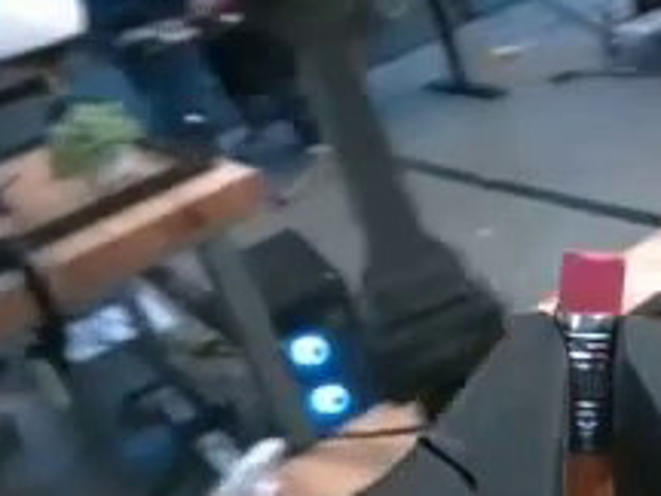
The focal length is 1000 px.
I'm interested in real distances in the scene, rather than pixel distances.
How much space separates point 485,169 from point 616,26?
3.977 feet

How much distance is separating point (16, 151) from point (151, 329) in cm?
64.7

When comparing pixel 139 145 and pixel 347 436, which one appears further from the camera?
pixel 139 145

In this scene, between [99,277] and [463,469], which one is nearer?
[463,469]

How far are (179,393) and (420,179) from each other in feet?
5.740

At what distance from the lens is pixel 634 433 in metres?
0.086

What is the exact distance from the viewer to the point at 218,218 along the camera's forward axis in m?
1.579

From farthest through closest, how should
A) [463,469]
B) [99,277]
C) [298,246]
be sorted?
[298,246], [99,277], [463,469]

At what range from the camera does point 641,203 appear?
2.985m

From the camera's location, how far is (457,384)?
2.015ft

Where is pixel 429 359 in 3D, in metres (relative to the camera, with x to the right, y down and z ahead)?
(0.061, 0.066, 0.597)

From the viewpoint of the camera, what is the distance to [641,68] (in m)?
4.195

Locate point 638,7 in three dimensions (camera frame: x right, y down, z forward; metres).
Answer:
(1.427, -1.118, 4.444)

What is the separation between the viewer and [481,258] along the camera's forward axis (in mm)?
3080

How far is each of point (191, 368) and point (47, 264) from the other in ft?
3.561

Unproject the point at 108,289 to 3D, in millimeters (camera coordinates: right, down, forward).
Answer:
(-311, 57, 1531)

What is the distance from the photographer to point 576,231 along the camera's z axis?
3.002m

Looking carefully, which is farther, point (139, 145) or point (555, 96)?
point (555, 96)

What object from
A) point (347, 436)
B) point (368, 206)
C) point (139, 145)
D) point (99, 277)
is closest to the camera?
point (368, 206)

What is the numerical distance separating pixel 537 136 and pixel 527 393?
12.894ft

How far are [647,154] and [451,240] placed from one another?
75.8 centimetres

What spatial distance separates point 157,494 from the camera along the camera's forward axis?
220.6 centimetres

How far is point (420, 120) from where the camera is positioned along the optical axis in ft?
15.434
